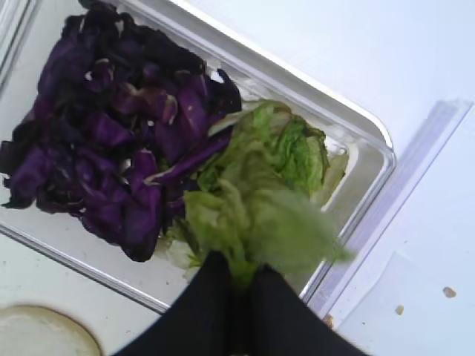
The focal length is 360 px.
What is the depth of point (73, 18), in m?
0.193
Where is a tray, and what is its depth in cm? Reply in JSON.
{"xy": [154, 282], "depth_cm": 24.5}
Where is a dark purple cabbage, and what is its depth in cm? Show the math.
Pixel: (111, 142)
Opposite edges: (75, 217), (169, 39)
Apparent span = √((169 − 75)² + (217 − 39)²) = 201 px
Actual span ≈ 11.6 cm
Distance = focal length × actual span / apparent span = 360 × 11.6 / 201 = 20.8 cm
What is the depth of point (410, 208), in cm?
23.6
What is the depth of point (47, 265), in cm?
24.4
